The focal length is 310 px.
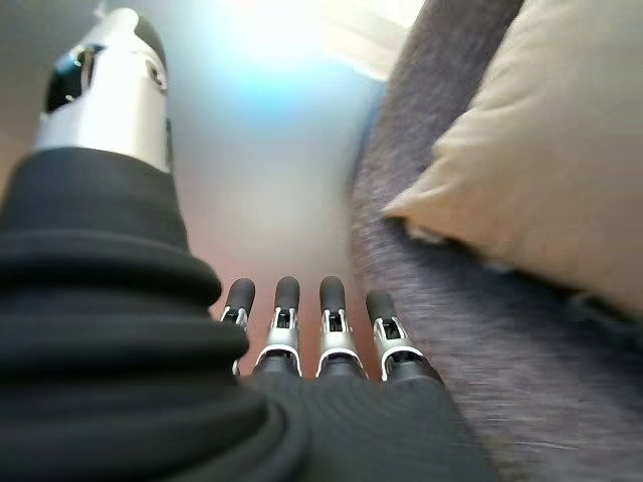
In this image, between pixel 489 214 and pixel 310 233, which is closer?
pixel 489 214

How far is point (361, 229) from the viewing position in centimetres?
40.3

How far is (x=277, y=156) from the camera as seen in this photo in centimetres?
57.6

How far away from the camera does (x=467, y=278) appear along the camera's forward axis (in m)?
0.31

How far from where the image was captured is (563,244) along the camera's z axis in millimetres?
253

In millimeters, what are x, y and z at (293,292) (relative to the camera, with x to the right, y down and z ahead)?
(-2, 35, 156)

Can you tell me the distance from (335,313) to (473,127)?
25.1cm

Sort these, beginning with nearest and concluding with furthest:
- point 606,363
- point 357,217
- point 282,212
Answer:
point 606,363
point 357,217
point 282,212

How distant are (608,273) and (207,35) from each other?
62.3 centimetres

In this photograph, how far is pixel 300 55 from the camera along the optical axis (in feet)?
1.86

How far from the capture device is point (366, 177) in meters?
0.45

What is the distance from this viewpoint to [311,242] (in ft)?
1.92

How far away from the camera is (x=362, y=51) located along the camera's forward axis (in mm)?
570

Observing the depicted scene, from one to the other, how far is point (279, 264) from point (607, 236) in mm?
444

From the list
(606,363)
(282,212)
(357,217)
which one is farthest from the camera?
(282,212)

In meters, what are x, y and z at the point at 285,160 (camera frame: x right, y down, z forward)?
(-0.021, -0.118, 0.577)

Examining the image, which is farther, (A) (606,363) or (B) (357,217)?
(B) (357,217)

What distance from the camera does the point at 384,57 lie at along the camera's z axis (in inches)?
22.41

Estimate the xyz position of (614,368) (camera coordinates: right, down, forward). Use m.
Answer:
(0.230, 0.105, 0.229)

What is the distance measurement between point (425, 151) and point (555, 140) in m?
0.21

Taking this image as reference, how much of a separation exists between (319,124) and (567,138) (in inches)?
15.55

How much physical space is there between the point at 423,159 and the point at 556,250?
0.22m
